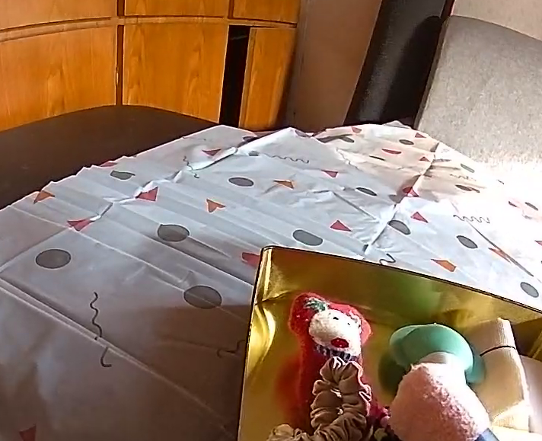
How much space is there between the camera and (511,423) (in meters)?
0.269

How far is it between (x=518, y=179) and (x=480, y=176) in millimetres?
258

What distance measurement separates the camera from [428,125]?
3.668 ft

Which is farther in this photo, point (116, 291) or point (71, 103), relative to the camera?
point (71, 103)

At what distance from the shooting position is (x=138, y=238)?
42.4 centimetres

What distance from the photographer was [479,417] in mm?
199

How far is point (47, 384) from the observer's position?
0.853ft

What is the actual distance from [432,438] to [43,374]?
239 millimetres

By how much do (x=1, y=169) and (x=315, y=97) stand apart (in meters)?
1.164

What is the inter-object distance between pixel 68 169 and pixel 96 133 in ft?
0.520

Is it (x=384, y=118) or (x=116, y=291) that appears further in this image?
(x=384, y=118)

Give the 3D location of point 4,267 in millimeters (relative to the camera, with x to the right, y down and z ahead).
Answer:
(-225, 32, 352)

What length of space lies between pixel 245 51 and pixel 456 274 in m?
0.954

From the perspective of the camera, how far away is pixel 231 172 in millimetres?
604

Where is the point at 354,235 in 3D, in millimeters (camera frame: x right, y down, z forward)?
(91, 13, 507)

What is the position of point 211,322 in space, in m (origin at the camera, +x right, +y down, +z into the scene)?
(-0.044, 0.075, 0.335)

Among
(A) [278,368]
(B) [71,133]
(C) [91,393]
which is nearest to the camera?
(C) [91,393]

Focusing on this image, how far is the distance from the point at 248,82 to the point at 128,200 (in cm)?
89.4

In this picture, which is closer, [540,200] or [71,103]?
[71,103]

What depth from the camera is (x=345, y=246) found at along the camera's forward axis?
0.481 meters

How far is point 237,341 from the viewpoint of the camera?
1.058ft

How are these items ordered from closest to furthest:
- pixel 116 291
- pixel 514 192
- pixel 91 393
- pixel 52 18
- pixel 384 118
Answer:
pixel 91 393
pixel 116 291
pixel 52 18
pixel 514 192
pixel 384 118

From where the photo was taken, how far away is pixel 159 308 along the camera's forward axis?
33.9 cm
